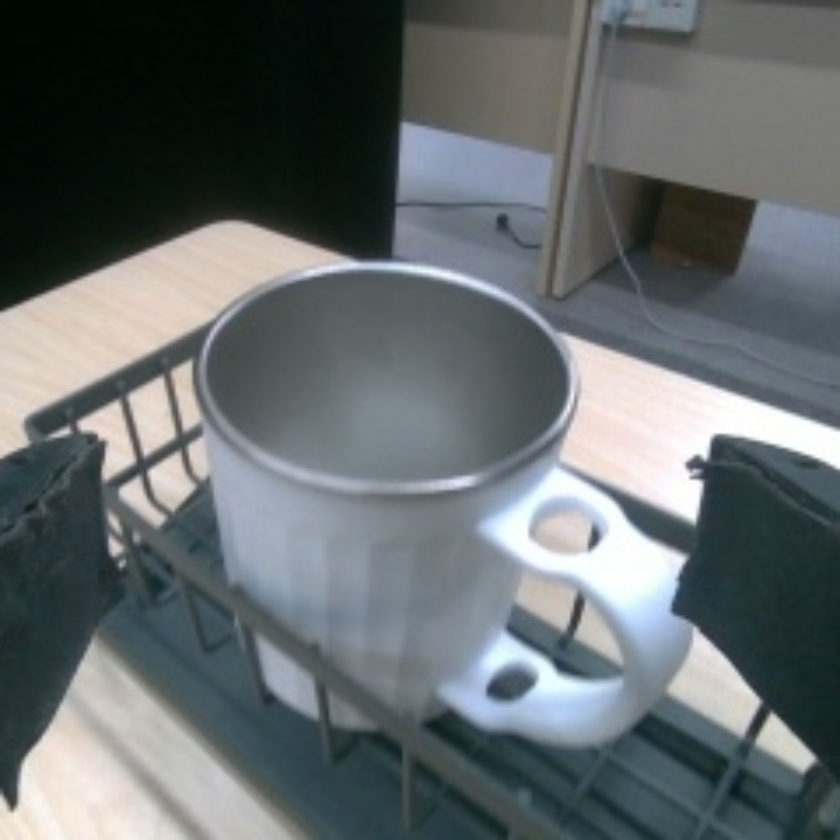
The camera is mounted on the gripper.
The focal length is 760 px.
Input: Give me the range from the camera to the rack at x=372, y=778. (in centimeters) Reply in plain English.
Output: The rack at x=372, y=778 sits 23.0 cm from the camera.
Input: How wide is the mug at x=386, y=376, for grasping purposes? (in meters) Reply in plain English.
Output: Measured across, the mug at x=386, y=376 comes to 0.078 m.
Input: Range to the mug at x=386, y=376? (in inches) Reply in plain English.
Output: The mug at x=386, y=376 has a depth from the camera of 8.6 in.
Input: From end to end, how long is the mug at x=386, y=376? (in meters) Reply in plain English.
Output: The physical length of the mug at x=386, y=376 comes to roughly 0.129 m.
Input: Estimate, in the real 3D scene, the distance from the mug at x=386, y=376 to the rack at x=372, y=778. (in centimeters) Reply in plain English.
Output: Taking depth into account, the mug at x=386, y=376 and the rack at x=372, y=778 are 12.2 cm apart.
